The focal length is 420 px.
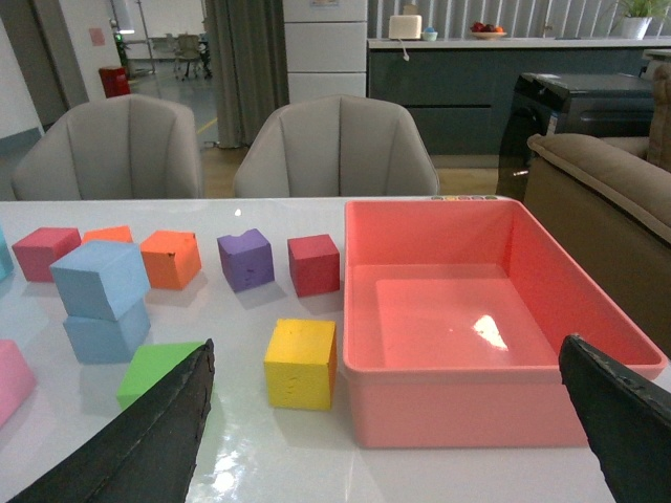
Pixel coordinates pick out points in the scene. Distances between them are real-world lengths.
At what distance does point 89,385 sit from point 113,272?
4.97 inches

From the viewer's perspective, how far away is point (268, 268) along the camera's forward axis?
592mm

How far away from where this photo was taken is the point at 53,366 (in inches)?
18.30

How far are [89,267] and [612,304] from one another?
1.633 ft

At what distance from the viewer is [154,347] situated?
0.39 metres

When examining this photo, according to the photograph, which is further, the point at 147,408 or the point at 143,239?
the point at 143,239

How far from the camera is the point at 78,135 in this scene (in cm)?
103.8

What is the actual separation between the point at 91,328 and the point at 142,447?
0.43 metres

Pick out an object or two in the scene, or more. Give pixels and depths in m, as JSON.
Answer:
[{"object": "pink bin", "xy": [461, 313], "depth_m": 0.530}]

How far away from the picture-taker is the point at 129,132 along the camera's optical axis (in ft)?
3.43

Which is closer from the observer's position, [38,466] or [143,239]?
[38,466]

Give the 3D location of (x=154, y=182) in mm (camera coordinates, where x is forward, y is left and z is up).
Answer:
(1050, 459, 186)

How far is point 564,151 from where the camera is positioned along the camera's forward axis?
4.927ft

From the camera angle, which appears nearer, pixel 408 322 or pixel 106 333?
pixel 106 333

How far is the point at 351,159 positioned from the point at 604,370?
1.02 metres

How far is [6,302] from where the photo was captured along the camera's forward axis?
22.53 inches

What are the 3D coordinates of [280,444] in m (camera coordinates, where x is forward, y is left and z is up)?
(0.376, 0.051, -0.170)

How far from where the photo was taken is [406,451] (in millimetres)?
368
